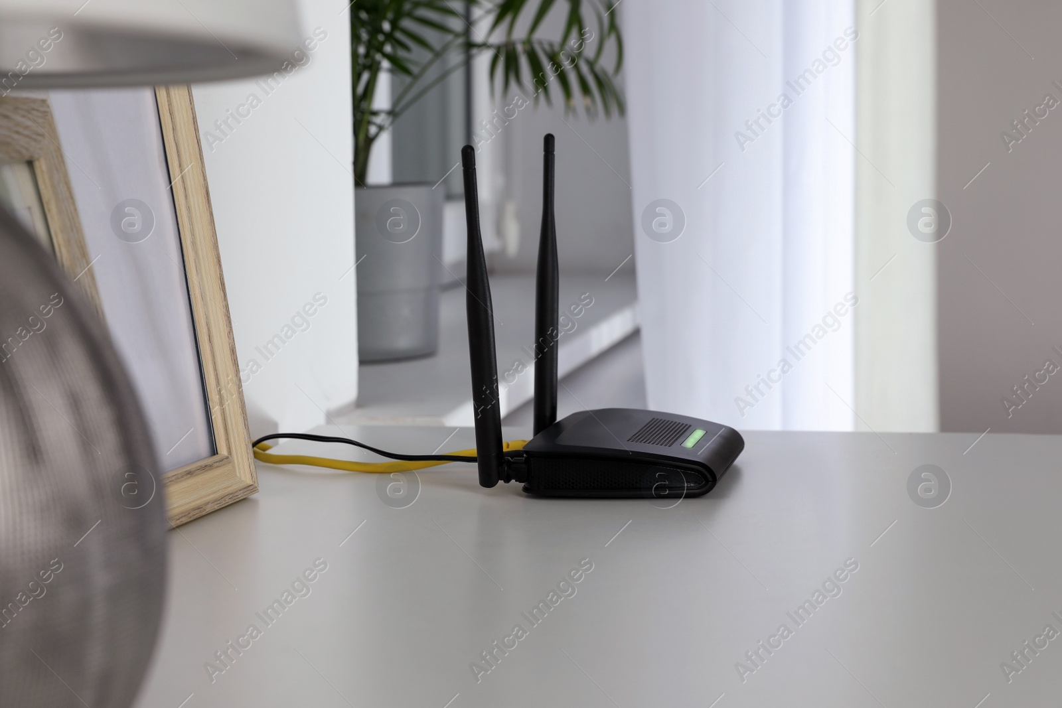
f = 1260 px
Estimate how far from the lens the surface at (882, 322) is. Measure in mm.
Approx. 1222 millimetres
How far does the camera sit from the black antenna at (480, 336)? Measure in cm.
Approx. 63.9 centimetres
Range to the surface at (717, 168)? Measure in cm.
Approx. 110.6 centimetres
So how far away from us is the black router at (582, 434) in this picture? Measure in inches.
Approx. 26.3 inches
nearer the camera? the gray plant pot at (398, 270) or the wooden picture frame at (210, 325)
The wooden picture frame
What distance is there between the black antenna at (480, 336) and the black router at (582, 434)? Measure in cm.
Approx. 8.0 centimetres
